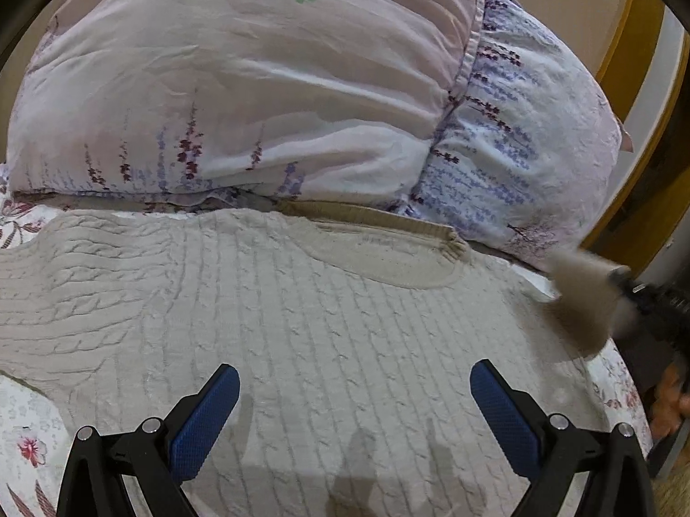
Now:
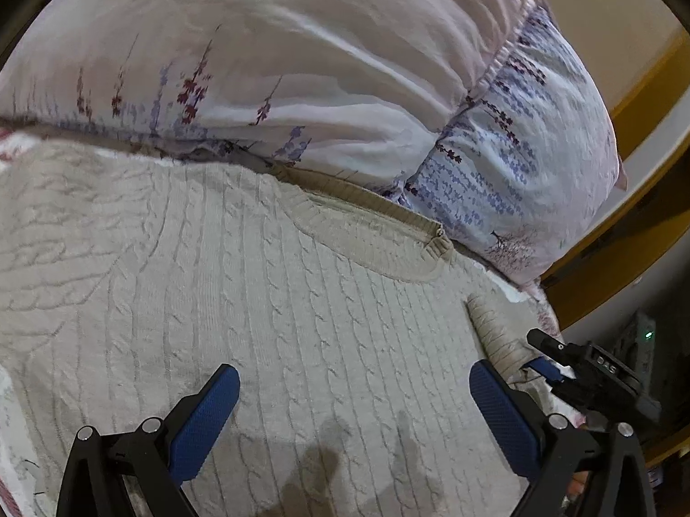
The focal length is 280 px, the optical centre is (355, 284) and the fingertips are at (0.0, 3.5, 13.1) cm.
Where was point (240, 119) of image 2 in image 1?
[237, 166]
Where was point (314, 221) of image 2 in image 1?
[324, 246]
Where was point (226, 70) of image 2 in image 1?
[214, 125]
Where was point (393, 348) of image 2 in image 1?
[414, 354]
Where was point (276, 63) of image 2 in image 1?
[256, 109]
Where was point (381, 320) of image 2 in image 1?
[400, 329]
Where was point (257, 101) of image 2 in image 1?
[249, 147]
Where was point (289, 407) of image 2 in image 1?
[310, 418]
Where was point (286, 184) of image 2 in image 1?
[293, 217]
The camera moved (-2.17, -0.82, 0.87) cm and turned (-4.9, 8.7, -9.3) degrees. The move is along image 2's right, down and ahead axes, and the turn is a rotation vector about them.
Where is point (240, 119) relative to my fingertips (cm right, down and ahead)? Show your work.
In image 1: (237, 166)
Lens distortion: too large to triangulate
Estimated depth ≈ 16.3 cm
Right of the camera ≈ -8.3 cm
Down from the camera ≈ -11.9 cm
From the fingertips = (right, down, depth) − fingertips = (-8.3, -11.9, 16.3) − (0.0, 3.5, 13.1) = (-8.3, -15.4, 3.2) cm
Between the fingers? no
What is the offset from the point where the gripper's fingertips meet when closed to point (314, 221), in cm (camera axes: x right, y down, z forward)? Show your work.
In image 1: (324, 246)
Lens distortion: small
Without the rotation = (324, 246) rotated by (4.9, -8.7, 9.3) degrees = (288, 212)
Disparity in x = 288 − 314 = -26 px
Pixels from centre = 288 − 355 = -67 px
Depth = (focal length × move right − pixels from centre × move ahead) / disparity = (280 × (-2.17) − (-67) × 0.87) / (-26) = (-607.6 − (-58.29)) / (-26) = -549.31 / (-26) = 21.1 cm
Right of the camera ≈ -3.2 cm
Down from the camera ≈ -5.0 cm
From the fingertips = (right, down, depth) − fingertips = (-3.2, -5.0, 21.1) − (0.0, 3.5, 13.1) = (-3.2, -8.5, 8.0) cm
Between the fingers? no
